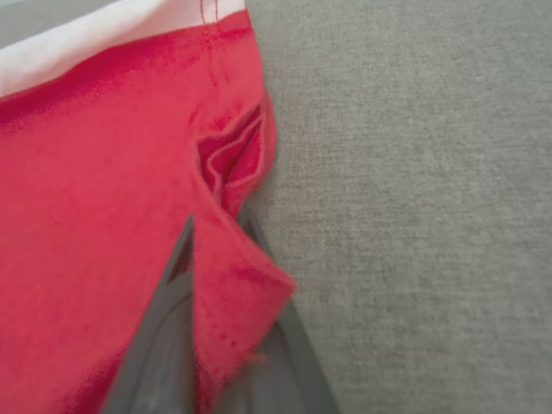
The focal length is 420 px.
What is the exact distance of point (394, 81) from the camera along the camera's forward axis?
13.9 centimetres

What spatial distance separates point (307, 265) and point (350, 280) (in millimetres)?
11

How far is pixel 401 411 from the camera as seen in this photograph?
82 mm

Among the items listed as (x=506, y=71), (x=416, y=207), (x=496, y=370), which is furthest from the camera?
(x=506, y=71)

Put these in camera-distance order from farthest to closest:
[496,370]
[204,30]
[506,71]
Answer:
[204,30] > [506,71] > [496,370]

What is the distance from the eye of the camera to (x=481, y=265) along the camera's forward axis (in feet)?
0.319

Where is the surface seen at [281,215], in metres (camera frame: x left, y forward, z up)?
(-0.001, 0.113, -0.002)

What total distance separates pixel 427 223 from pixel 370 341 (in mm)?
33

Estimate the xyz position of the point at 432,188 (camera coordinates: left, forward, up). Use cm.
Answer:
(-4.0, 11.1, 0.5)

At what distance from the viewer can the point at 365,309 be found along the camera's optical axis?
0.095 m

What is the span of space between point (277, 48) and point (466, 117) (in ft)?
0.250

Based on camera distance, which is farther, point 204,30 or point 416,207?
point 204,30

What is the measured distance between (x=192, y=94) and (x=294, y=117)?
3.5cm

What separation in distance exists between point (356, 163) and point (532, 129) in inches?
1.90

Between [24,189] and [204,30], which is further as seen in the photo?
[204,30]

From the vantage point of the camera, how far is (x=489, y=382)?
83 mm

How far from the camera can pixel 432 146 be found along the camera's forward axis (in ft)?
0.393

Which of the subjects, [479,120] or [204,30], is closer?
[479,120]

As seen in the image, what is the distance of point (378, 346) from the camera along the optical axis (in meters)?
0.090

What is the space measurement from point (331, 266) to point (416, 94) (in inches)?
2.61

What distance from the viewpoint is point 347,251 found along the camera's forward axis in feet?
0.341

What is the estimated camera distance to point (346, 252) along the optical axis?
0.340 feet

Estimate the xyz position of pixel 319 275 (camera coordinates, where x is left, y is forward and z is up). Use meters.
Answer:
(-0.010, 0.101, -0.017)
